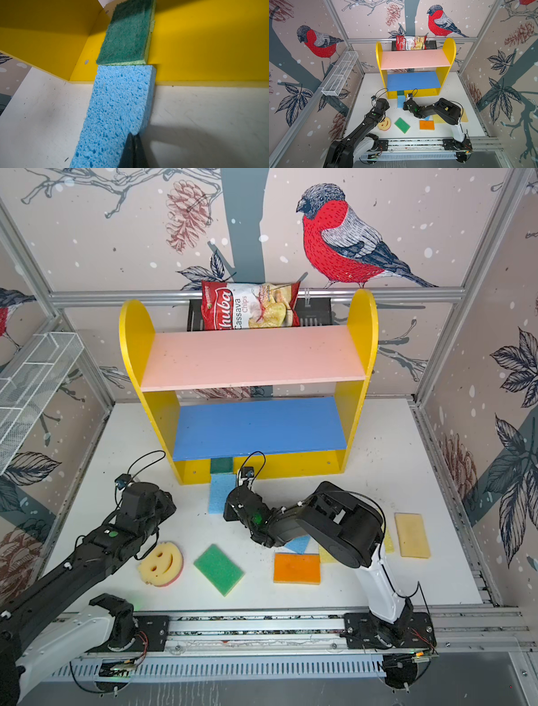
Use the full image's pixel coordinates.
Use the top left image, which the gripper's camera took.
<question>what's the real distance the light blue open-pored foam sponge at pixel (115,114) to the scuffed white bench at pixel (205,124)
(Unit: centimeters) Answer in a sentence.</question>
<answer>The 3D distance between the light blue open-pored foam sponge at pixel (115,114) and the scuffed white bench at pixel (205,124) comes to 8.1 centimeters.</answer>
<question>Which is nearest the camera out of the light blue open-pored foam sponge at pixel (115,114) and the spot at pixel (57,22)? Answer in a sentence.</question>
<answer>Between the light blue open-pored foam sponge at pixel (115,114) and the spot at pixel (57,22), the one that comes first in depth is the light blue open-pored foam sponge at pixel (115,114).</answer>
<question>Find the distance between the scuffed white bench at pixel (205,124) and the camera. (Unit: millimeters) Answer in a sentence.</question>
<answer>From where the picture was taken, the scuffed white bench at pixel (205,124) is about 82 millimeters away.</answer>
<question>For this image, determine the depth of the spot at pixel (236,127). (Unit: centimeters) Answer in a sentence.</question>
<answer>From where the picture was taken, the spot at pixel (236,127) is about 7.4 centimeters away.</answer>
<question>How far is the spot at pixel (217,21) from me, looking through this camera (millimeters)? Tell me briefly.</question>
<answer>The spot at pixel (217,21) sits 98 millimeters from the camera.</answer>
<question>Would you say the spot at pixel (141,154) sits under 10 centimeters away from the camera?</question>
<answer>Yes.</answer>
